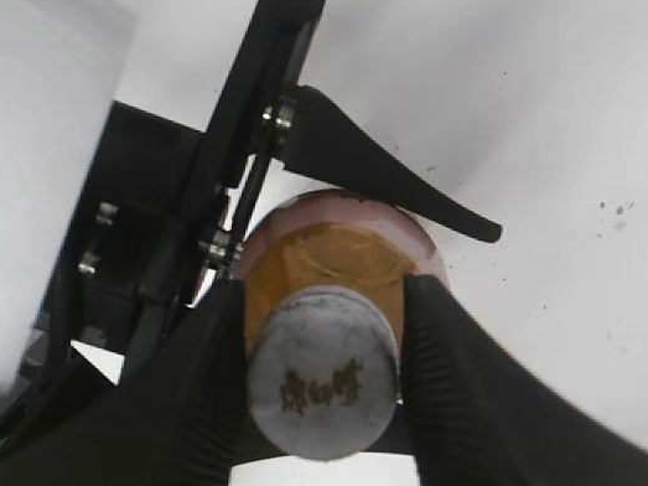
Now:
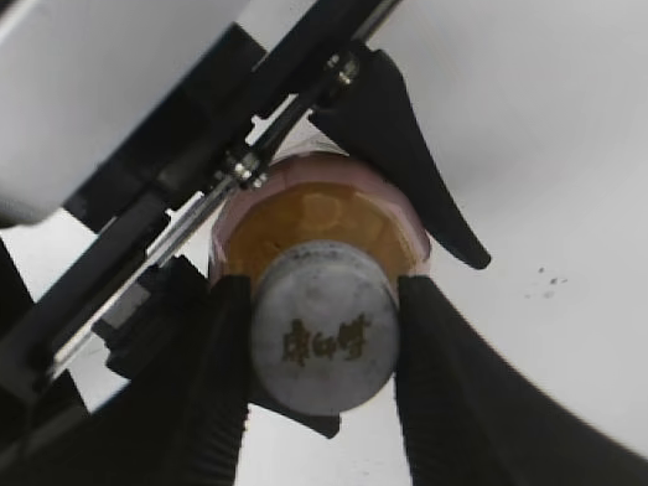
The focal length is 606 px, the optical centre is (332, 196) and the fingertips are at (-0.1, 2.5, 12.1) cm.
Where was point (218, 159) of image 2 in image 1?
[190, 249]
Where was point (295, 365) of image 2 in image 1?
[295, 414]
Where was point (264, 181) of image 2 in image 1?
[242, 251]
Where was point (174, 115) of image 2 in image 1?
[130, 231]
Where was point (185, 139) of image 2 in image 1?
[148, 247]
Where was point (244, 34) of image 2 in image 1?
[175, 125]
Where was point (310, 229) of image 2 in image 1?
[298, 281]
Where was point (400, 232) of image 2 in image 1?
[386, 246]
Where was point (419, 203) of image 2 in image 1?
[405, 205]
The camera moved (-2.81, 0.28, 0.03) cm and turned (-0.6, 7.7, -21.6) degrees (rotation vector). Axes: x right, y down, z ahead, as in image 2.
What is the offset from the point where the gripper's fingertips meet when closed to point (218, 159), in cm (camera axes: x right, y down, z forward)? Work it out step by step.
Same point in image 1: (190, 249)
Lens distortion: small
Without the rotation = (190, 249) rotated by (0.6, -7.7, 21.6) degrees = (94, 171)
Parallax in x = 94 − 218 = -124 px
Pixels from centre = 94 − 332 = -238 px
Depth = (focal length × move right − pixels from centre × move ahead) ÷ parallax = (606 × (-2.81) − (-238) × 0.03) ÷ (-124) = (-1702.86 − (-7.14)) ÷ (-124) = -1695.72 ÷ (-124) = 13.7 cm
Right of the camera = (x − centre x) × depth ÷ focal length = (218 − 332) × 13.7 ÷ 606 = -2.6 cm
Down from the camera = (y − centre y) × depth ÷ focal length = (159 − 196) × 13.7 ÷ 606 = -0.8 cm
From the fingertips = (right, down, depth) − fingertips = (-2.6, -0.8, 13.7) − (-0.1, 2.5, 12.1) = (-2.5, -3.3, 1.6) cm
Would the fingertips close on that exact spot? no
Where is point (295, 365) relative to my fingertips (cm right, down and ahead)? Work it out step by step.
Same point in image 1: (295, 414)
Lens distortion: small
Without the rotation = (295, 414) rotated by (0.6, -7.7, 21.6) degrees = (135, 368)
Parallax in x = 135 − 295 = -160 px
Pixels from centre = 135 − 332 = -197 px
Depth = (focal length × move right − pixels from centre × move ahead) ÷ parallax = (606 × (-2.81) − (-197) × 0.03) ÷ (-160) = (-1702.86 − (-5.91)) ÷ (-160) = -1696.95 ÷ (-160) = 10.6 cm
Right of the camera = (x − centre x) × depth ÷ focal length = (295 − 332) × 10.6 ÷ 606 = -0.6 cm
Down from the camera = (y − centre y) × depth ÷ focal length = (365 − 196) × 10.6 ÷ 606 = 3.0 cm
From the fingertips = (right, down, depth) − fingertips = (-0.6, 3.0, 10.6) − (-0.1, 2.5, 12.1) = (-0.5, 0.5, -1.5) cm
Would the fingertips close on that exact spot? yes
